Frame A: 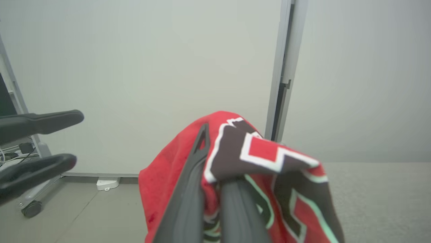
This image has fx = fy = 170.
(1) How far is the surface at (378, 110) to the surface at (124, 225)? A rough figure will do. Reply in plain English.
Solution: Around 43 inches.
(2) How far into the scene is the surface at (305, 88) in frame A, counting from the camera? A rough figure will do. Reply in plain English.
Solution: The camera is 24 inches from the surface at (305, 88) in frame A.
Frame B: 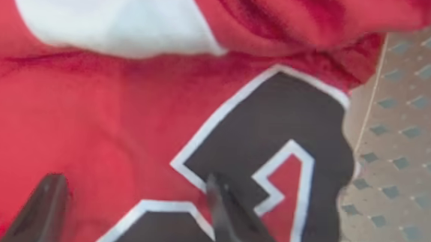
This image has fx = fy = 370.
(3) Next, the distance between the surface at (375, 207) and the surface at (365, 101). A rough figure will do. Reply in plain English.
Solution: About 2 inches.
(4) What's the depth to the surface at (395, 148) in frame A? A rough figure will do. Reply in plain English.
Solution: It's about 28 inches away.
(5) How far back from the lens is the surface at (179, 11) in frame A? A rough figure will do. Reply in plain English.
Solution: It's roughly 20 inches from the lens.
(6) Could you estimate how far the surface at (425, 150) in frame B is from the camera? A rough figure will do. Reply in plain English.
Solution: Roughly 5 inches from the viewpoint.
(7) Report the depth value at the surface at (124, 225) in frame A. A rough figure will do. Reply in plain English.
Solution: Estimated at 24 inches.
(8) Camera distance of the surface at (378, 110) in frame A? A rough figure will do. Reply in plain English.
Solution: Somewhere near 25 inches.
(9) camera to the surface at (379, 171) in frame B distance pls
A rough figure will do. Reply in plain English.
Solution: 6 inches or so.
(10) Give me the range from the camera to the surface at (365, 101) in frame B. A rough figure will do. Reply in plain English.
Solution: Close to 7 inches.
